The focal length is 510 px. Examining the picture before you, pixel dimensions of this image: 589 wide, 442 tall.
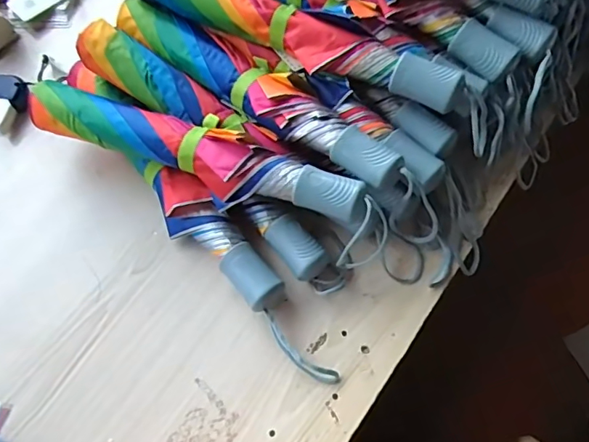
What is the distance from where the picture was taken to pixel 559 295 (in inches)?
60.76

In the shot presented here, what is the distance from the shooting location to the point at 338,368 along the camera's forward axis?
1.478ft

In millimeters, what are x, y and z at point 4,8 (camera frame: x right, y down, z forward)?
(-351, -257, 618)

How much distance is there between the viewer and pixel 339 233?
19.66 inches

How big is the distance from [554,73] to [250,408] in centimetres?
44.0

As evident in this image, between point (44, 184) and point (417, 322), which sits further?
point (44, 184)

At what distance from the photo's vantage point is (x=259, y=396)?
17.67 inches

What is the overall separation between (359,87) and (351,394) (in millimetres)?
281

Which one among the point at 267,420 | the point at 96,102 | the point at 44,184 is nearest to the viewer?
the point at 267,420

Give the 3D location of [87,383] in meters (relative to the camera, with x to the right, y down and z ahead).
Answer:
(-0.187, 0.147, 0.461)

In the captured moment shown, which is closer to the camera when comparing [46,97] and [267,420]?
[267,420]

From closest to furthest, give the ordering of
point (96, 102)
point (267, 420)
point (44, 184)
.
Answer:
point (267, 420), point (96, 102), point (44, 184)

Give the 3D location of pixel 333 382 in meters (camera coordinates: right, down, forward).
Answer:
(0.034, 0.140, 0.442)

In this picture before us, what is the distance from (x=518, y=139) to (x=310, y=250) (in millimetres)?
234

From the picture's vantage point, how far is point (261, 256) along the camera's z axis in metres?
0.483

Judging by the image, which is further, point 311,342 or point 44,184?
point 44,184

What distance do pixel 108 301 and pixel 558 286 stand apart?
145.2 cm

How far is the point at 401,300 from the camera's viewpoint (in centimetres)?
46.9

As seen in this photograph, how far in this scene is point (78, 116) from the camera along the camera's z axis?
48.1 cm

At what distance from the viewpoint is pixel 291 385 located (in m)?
0.451

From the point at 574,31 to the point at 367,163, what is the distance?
26.6 centimetres

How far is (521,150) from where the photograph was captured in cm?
51.6

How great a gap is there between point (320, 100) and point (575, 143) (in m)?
1.297
